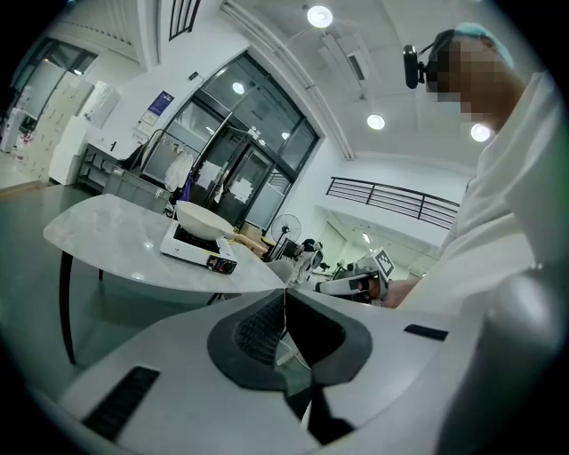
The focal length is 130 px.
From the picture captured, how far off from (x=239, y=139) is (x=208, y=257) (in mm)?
3207

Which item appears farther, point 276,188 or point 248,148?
point 276,188

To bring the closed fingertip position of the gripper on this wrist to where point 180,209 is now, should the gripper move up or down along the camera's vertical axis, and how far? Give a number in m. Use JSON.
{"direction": "up", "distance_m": 0.118}

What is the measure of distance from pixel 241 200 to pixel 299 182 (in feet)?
5.95

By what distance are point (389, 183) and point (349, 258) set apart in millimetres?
3580

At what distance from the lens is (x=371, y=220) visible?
339.2 cm

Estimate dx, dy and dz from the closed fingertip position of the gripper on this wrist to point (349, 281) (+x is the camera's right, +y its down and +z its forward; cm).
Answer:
(11.6, 5.2, 11.9)

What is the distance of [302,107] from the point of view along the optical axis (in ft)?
10.47

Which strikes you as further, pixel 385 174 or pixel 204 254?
pixel 385 174

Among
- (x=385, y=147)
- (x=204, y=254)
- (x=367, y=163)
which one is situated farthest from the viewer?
(x=367, y=163)

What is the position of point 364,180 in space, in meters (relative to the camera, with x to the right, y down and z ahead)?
(2.624, -1.457, 3.881)

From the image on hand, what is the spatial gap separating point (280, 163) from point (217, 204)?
6.730 feet

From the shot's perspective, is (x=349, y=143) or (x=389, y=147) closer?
(x=389, y=147)

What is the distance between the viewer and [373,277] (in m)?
0.24

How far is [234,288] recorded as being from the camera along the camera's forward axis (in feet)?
1.69

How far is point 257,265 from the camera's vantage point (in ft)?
3.08

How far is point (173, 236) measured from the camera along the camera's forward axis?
443 mm

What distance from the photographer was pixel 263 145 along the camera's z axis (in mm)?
3113

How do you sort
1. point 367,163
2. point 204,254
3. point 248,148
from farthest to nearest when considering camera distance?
1. point 367,163
2. point 248,148
3. point 204,254

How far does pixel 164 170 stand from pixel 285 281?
2.93 m

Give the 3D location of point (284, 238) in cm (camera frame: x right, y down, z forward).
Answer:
(2.2, 37.1, 378.5)

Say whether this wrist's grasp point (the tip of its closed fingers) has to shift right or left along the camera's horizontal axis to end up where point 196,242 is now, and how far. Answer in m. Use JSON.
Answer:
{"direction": "left", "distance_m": 0.394}

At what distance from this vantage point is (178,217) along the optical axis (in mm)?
479

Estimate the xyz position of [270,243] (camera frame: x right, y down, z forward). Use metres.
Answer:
(-0.362, 0.473, 3.588)

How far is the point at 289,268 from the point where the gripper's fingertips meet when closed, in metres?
1.13

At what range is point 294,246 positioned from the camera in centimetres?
380.9

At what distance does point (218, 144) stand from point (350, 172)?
422.4cm
